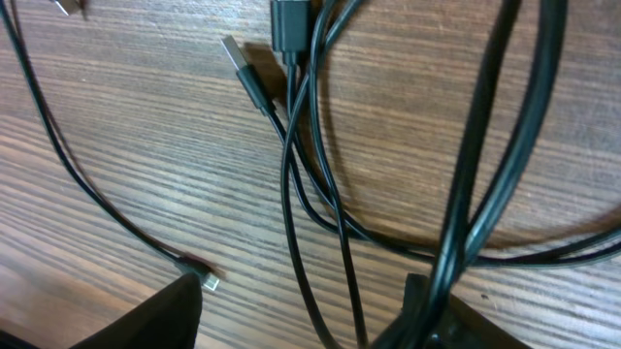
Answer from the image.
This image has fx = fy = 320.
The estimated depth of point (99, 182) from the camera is 19 centimetres.
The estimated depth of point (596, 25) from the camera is 9 centimetres.
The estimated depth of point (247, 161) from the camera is 15 centimetres.
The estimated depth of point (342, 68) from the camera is 12 centimetres.
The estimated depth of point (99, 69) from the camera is 16 centimetres.
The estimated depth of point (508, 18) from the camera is 10 centimetres.
